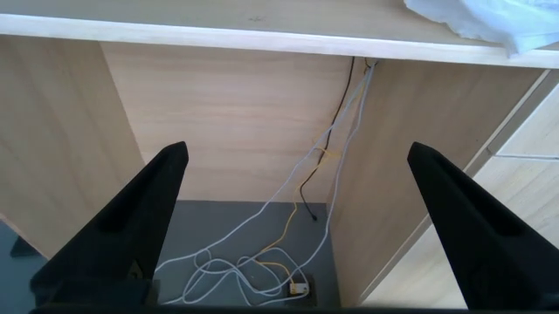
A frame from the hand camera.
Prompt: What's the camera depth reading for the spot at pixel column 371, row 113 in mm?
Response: 807 millimetres

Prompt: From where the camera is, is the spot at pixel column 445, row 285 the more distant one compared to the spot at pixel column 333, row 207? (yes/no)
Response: no

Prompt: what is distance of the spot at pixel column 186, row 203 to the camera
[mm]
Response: 1215 millimetres

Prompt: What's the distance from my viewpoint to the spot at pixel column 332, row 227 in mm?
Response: 1162 millimetres

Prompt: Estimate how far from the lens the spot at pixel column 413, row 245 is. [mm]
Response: 590 millimetres

